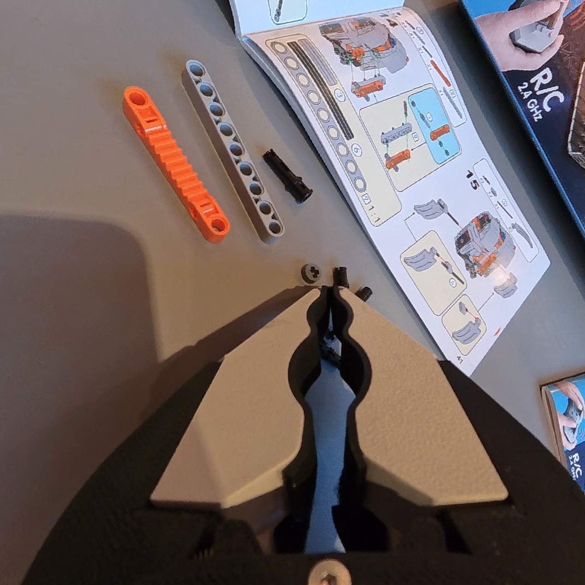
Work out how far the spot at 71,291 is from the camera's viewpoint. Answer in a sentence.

The spot at 71,291 has a depth from the camera of 12 centimeters.

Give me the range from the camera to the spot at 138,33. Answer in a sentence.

The distance between the lens and the spot at 138,33 is 15 centimeters.

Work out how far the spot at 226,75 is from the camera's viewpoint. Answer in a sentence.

The distance from the camera to the spot at 226,75 is 17 centimeters.

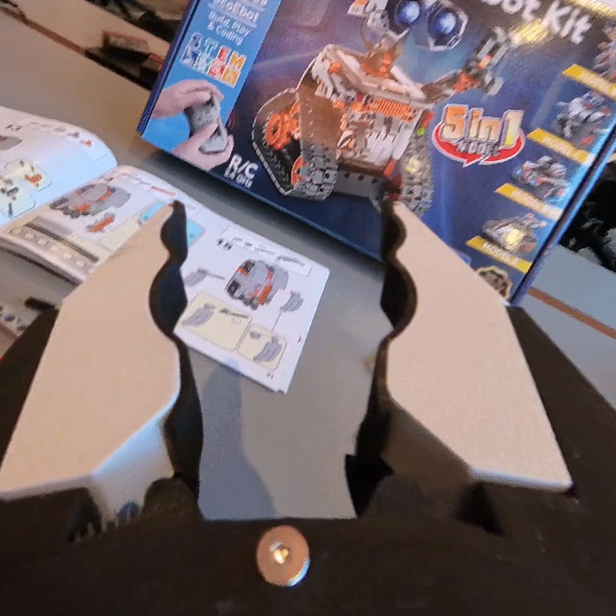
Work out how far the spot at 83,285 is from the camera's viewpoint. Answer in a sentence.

The spot at 83,285 has a depth from the camera of 10 centimeters.

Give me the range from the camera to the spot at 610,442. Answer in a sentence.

The distance between the lens and the spot at 610,442 is 7 centimeters.

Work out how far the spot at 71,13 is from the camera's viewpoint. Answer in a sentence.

The distance from the camera to the spot at 71,13 is 54 centimeters.

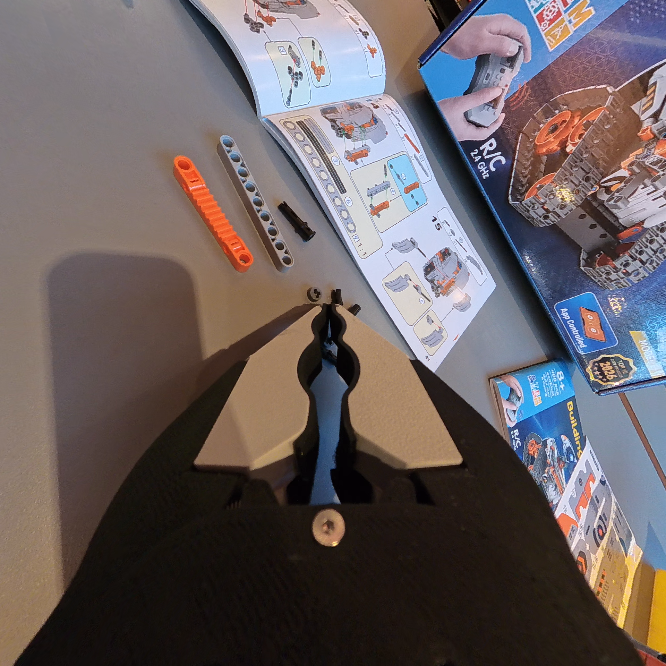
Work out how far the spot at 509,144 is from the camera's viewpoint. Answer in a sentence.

The spot at 509,144 has a depth from the camera of 21 centimeters.

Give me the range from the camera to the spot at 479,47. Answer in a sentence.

The distance between the lens and the spot at 479,47 is 20 centimeters.

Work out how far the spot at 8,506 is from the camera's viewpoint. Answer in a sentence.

The distance from the camera to the spot at 8,506 is 8 centimeters.

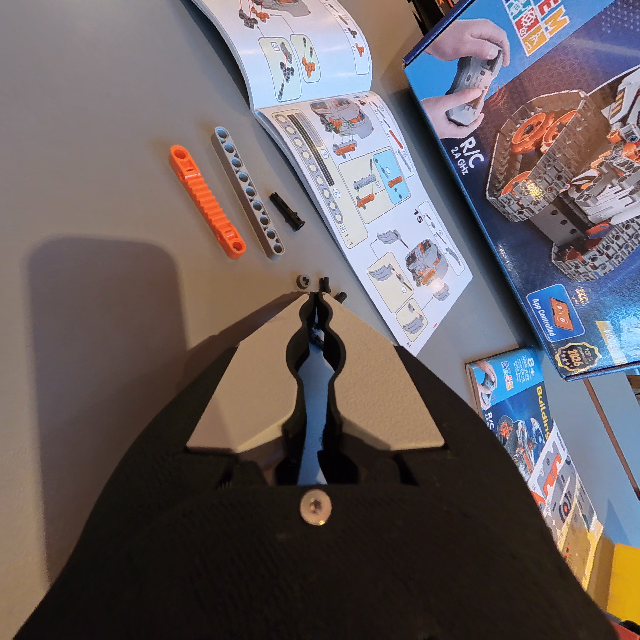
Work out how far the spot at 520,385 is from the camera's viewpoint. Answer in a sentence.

The spot at 520,385 has a depth from the camera of 25 centimeters.

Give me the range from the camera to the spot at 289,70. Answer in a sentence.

The distance between the lens and the spot at 289,70 is 16 centimeters.

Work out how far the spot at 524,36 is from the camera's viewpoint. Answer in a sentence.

The distance from the camera to the spot at 524,36 is 18 centimeters.

